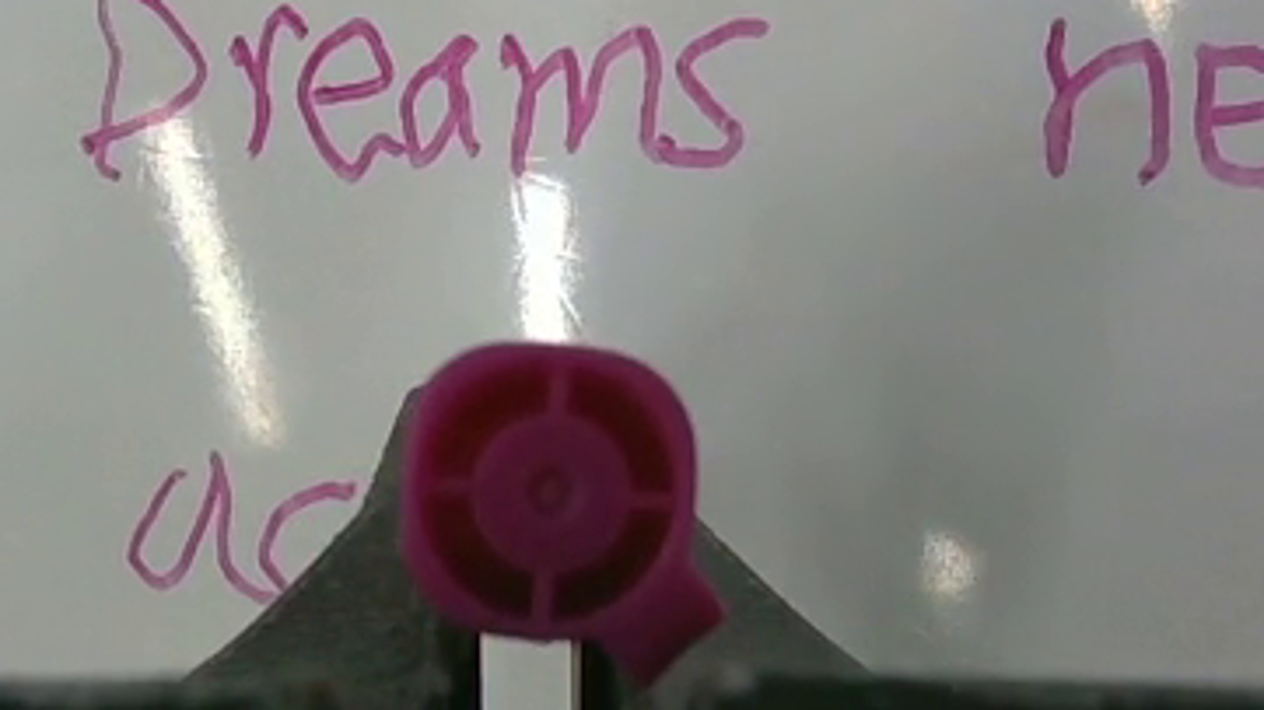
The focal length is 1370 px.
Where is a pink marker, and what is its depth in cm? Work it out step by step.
Pixel: (547, 452)
Edges: (404, 514), (695, 514)
Size in pixels = 695 - 404 = 291 px
Physical size ~ 1.4 cm
Distance from the camera = focal length * physical size / size in pixels = 1370 * 1.4 / 291 = 6.6 cm
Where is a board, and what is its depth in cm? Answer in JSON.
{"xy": [1115, 159], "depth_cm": 18.9}
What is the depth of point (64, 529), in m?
0.257
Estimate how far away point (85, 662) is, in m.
0.261
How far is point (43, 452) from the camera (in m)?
0.256
